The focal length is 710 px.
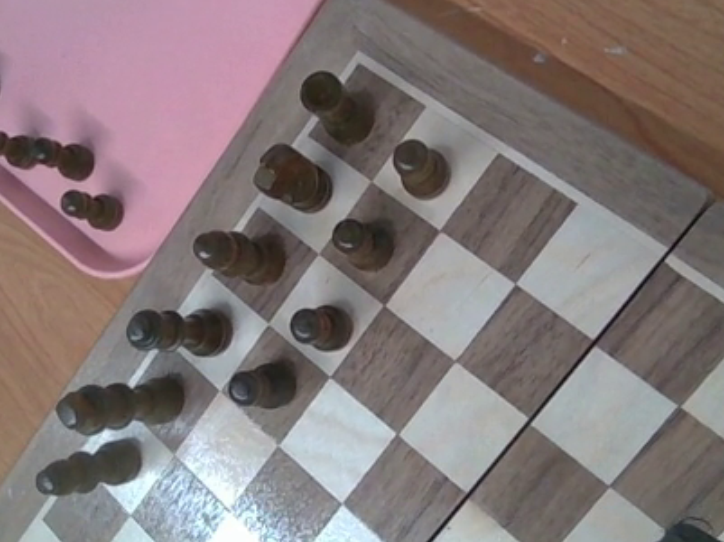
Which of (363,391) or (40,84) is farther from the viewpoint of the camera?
(40,84)

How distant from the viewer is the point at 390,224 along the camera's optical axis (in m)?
0.240

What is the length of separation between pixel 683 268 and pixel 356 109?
11.2 centimetres

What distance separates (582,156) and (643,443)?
0.288 feet

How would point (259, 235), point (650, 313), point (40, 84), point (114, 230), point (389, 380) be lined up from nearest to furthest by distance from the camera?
point (650, 313)
point (389, 380)
point (259, 235)
point (114, 230)
point (40, 84)

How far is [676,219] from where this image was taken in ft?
0.703

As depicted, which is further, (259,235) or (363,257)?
(259,235)

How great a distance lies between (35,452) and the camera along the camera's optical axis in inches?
10.79

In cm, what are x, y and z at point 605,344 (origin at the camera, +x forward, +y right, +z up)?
(21.6, 7.2, -2.2)

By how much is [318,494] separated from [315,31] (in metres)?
0.163

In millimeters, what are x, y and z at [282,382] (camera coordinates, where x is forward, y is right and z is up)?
(239, -27, -38)

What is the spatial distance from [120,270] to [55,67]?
0.107 metres

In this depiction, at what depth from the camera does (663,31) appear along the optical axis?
24.6 centimetres

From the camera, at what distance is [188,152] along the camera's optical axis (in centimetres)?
29.2

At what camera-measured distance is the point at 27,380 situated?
0.308m

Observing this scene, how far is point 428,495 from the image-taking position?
8.89 inches

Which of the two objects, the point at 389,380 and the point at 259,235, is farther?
the point at 259,235

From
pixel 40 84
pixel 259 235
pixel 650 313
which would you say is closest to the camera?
pixel 650 313

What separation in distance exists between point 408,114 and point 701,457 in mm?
138

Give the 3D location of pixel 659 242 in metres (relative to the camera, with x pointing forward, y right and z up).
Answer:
(0.215, 0.087, 0.008)

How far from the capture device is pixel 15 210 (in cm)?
30.1

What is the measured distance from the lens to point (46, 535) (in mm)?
268

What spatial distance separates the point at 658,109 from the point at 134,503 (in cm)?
23.2
